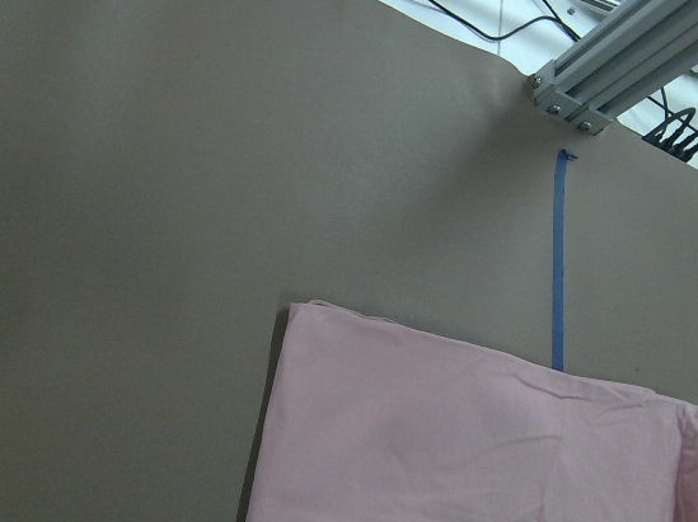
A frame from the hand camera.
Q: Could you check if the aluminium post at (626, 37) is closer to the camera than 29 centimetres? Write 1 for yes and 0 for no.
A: 0
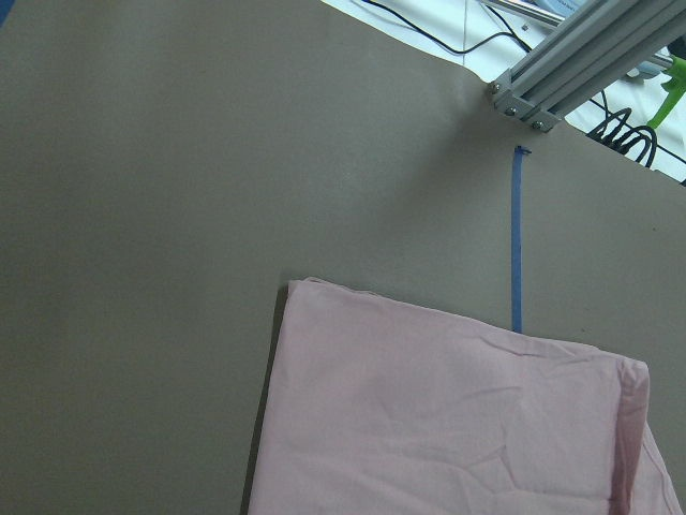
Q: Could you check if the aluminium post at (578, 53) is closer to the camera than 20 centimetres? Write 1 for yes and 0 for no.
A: 0
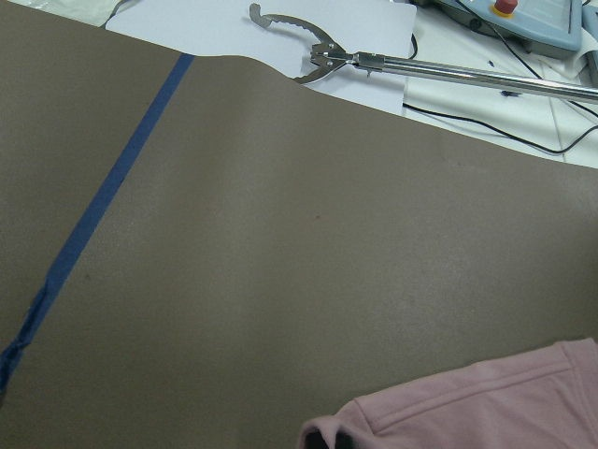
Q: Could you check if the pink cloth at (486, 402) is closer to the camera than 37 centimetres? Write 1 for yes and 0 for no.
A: 1
